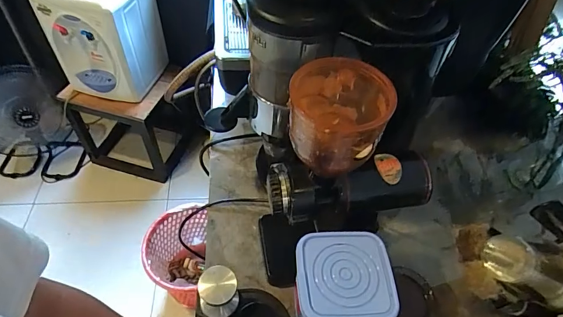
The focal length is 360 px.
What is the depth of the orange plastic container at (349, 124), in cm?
39.2
